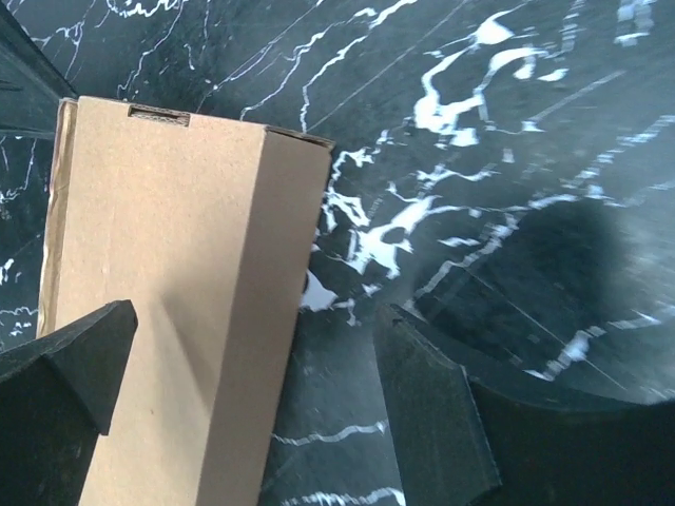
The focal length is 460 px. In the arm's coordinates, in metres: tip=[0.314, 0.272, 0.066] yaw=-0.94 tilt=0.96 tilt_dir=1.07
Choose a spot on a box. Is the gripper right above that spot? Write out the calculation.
Box: at (188, 190)
Where the gripper would land: (273, 305)
Error right in the picture ≈ -0.021 m
Error up in the picture ≈ 0.040 m
Picture right, in the arm's axes = (cos(yaw), sin(yaw)) = (cos(-0.94), sin(-0.94)) = (0.590, -0.808)
Picture up, in the arm's axes = (-sin(yaw), cos(yaw)) = (0.808, 0.590)
Move = error right · picture right + error up · picture up = -0.021 · (0.590, -0.808) + 0.040 · (0.808, 0.590) = (0.020, 0.041) m
Goal = tip + move = (0.314, 0.272) + (0.020, 0.041) = (0.334, 0.313) m
Distance to move = √(0.020² + 0.041²) = 0.046 m
Lined up (within 0.02 m)? 0.046 ≥ 0.02, so no
